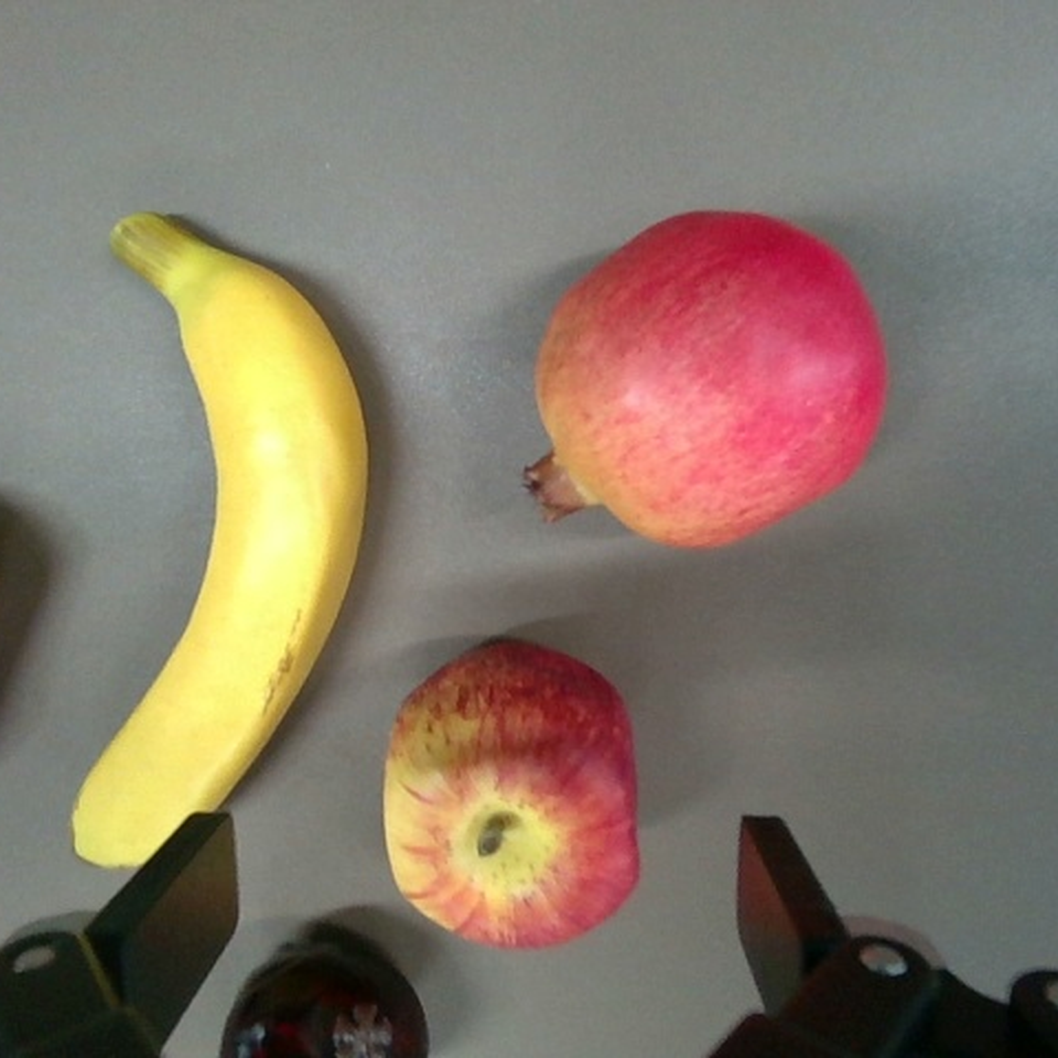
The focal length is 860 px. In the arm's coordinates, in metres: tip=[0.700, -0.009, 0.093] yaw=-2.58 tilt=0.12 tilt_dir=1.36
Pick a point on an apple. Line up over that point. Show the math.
Apple: at (512, 761)
Going straight down, the gripper lands at: (508, 780)
Offset right in the image ≈ 0.001 m
Offset up in the image ≈ 0.005 m
Image right, in the arm's axes = (cos(yaw), sin(yaw)) = (cos(-2.58), sin(-2.58)) = (-0.846, -0.533)
Image up, in the arm's axes = (-sin(yaw), cos(yaw)) = (0.533, -0.846)
Move = offset right × image right + offset up × image up = 0.001 × (-0.846, -0.533) + 0.005 × (0.533, -0.846) = (0.002, -0.005) m
Goal = tip + move = (0.700, -0.009) + (0.002, -0.005) = (0.702, -0.014) m
Length of the move = √(0.002² + (-0.005)²) = 0.005 m
Lined up to begin with (within 0.02 m)? 0.005 < 0.02, so yes
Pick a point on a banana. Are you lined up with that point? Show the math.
Banana: at (272, 373)
Going straight down, the gripper lands at: (508, 780)
Offset right in the image ≈ -0.060 m
Offset up in the image ≈ 0.094 m
Image right, in the arm's axes = (cos(yaw), sin(yaw)) = (cos(-2.58), sin(-2.58)) = (-0.846, -0.533)
Image up, in the arm's axes = (-sin(yaw), cos(yaw)) = (0.533, -0.846)
Move = offset right × image right + offset up × image up = -0.060 × (-0.846, -0.533) + 0.094 × (0.533, -0.846) = (0.101, -0.048) m
Goal = tip + move = (0.700, -0.009) + (0.101, -0.048) = (0.801, -0.057) m
Length of the move = √(0.101² + (-0.048)²) = 0.112 m
Lined up (within 0.02 m)? 0.112 ≥ 0.02, so no
